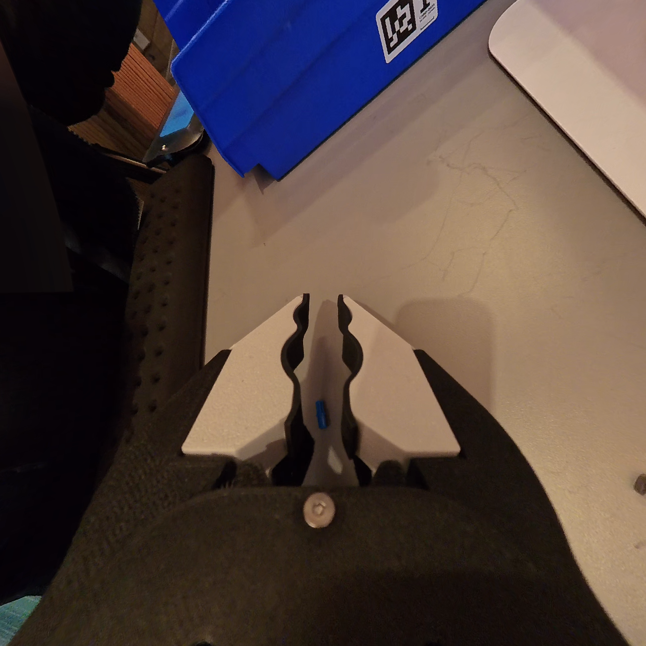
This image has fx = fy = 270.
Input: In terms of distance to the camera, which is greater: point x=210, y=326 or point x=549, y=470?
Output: point x=210, y=326
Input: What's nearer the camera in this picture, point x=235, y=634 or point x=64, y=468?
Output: point x=235, y=634
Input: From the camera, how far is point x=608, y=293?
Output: ~11.7 centimeters
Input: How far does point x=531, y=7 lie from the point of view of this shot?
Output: ~16.8 centimeters
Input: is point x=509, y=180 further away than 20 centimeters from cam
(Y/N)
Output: N
